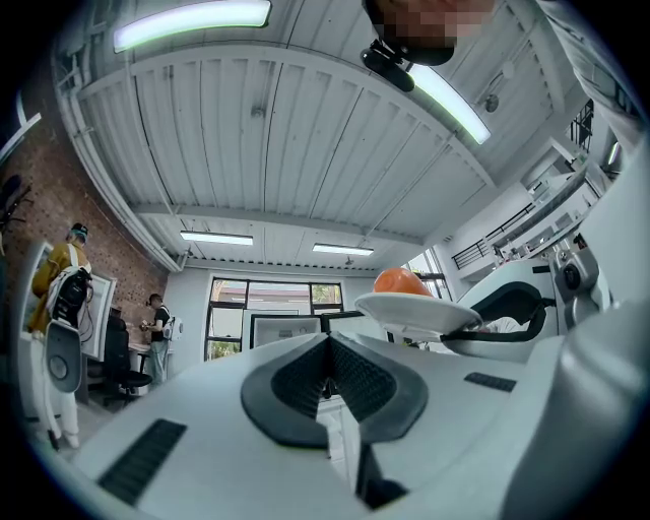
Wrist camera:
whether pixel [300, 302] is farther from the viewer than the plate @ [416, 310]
yep
